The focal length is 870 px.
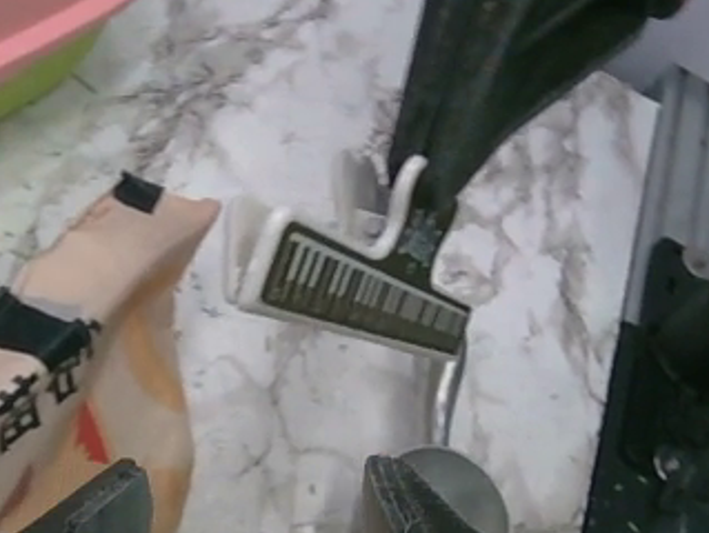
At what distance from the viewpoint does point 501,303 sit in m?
0.574

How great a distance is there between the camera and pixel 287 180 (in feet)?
1.827

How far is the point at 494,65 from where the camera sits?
0.639 ft

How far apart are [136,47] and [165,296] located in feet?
0.955

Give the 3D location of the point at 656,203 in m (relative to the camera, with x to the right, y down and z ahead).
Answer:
(0.230, -0.047, 0.693)

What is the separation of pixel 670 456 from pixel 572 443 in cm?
6.7

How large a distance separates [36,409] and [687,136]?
639 mm

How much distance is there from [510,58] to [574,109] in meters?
0.542

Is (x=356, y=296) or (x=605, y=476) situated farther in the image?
(x=605, y=476)

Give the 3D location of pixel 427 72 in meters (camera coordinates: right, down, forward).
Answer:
(0.016, -0.042, 0.200)

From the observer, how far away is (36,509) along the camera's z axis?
27.4 centimetres

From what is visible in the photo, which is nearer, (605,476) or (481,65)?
(481,65)

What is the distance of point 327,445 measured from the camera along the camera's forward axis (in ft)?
1.526

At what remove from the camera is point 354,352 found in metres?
0.506

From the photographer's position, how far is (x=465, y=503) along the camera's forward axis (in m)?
0.444

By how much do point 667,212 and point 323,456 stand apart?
1.219 feet

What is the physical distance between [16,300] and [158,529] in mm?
105

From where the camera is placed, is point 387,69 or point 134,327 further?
point 387,69

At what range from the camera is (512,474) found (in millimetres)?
504

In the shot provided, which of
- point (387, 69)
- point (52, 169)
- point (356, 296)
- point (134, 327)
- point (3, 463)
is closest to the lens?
point (356, 296)

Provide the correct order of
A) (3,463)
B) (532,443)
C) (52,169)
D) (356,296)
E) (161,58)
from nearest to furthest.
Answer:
(356,296) < (3,463) < (52,169) < (532,443) < (161,58)

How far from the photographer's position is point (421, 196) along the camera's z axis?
0.204m

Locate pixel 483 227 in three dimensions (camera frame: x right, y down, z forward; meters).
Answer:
(0.086, -0.025, 0.605)
